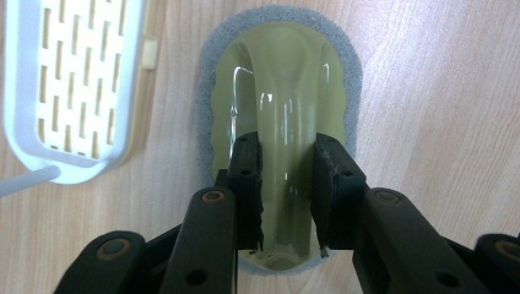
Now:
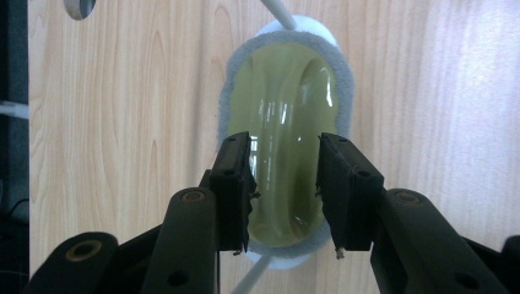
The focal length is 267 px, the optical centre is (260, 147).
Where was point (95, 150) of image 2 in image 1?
out of view
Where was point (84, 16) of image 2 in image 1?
out of view
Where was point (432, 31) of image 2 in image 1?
out of view
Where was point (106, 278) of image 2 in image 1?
on the gripper
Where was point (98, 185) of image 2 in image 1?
out of view
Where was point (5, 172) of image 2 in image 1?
out of view
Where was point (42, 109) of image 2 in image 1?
out of view
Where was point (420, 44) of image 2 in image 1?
out of view
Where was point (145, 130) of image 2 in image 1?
out of view
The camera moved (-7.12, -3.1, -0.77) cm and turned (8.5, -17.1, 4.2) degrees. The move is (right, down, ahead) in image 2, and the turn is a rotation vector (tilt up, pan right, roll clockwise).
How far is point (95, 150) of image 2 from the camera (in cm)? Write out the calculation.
In image 1: out of view, so can't triangulate
Depth by eye: about 27.3 cm
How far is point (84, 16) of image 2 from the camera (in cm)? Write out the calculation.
In image 1: out of view, so can't triangulate
Depth by eye: about 26.7 cm
